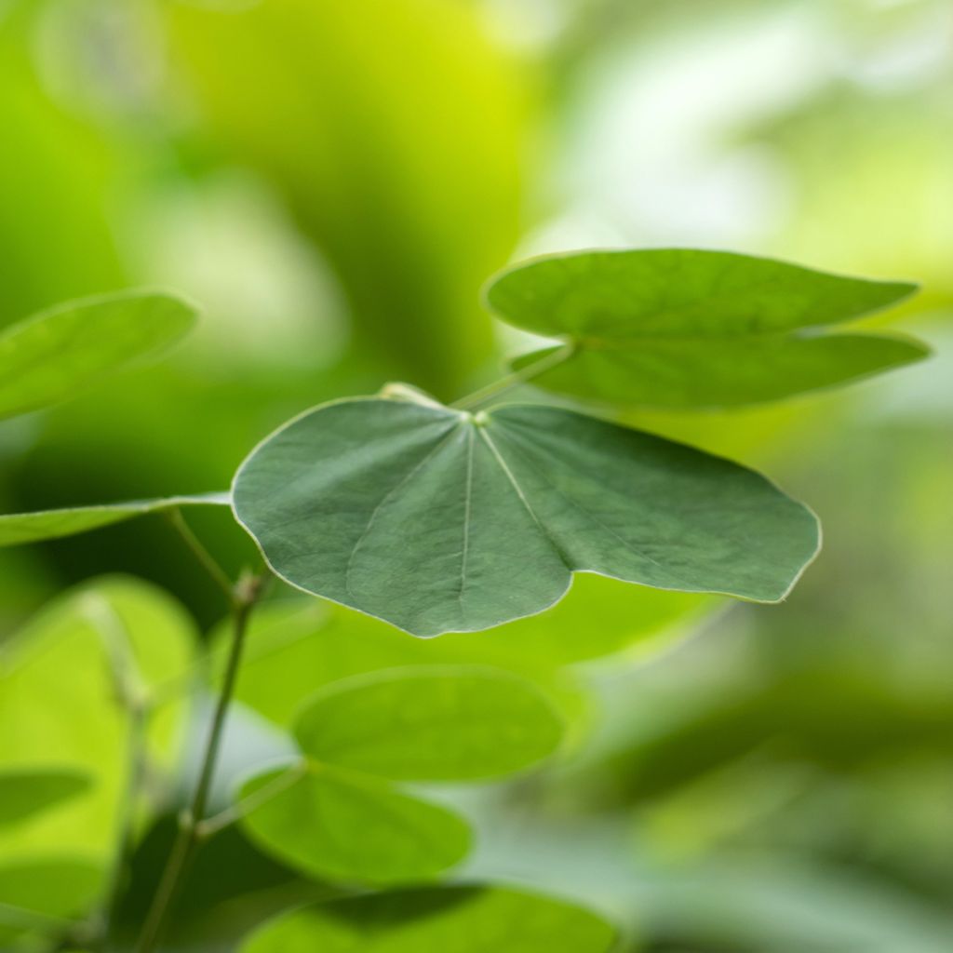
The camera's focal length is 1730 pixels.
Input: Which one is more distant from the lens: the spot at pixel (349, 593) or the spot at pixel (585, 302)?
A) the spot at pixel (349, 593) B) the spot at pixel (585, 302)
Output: B
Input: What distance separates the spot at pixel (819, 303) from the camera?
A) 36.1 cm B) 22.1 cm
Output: B
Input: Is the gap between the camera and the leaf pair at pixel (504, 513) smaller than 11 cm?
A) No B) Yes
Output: A
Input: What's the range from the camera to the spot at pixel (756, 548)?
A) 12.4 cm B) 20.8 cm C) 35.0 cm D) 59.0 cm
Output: B
